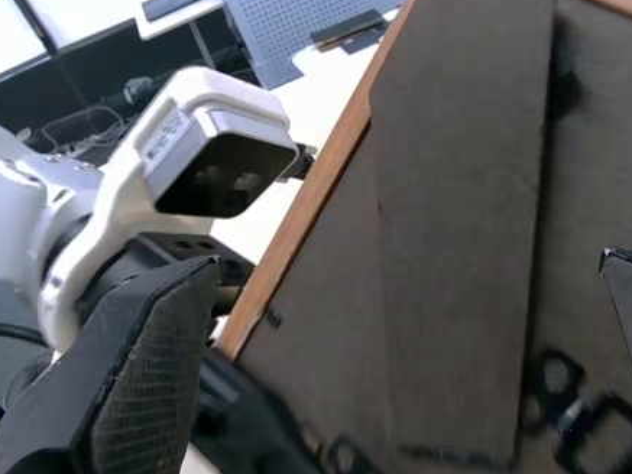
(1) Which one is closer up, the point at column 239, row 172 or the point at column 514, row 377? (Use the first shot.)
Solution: the point at column 514, row 377
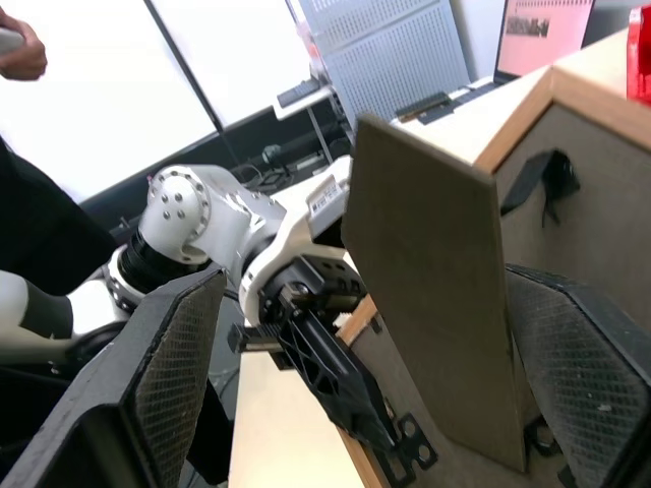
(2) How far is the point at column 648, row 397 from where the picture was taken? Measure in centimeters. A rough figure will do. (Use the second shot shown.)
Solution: 6 centimeters
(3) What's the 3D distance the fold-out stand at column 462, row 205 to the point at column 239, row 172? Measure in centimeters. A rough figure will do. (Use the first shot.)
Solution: 8 centimeters
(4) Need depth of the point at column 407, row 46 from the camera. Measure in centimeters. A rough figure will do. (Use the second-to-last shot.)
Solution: 18 centimeters
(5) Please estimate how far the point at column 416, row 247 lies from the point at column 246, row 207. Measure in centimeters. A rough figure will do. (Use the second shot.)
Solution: 17 centimeters
